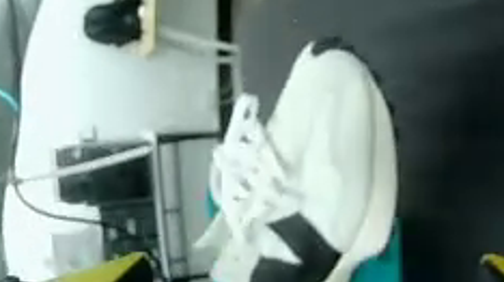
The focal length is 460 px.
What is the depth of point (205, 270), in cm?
330.4
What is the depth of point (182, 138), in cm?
316.4
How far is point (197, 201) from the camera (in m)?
3.308
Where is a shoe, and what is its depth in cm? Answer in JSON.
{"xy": [304, 181], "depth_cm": 29.8}
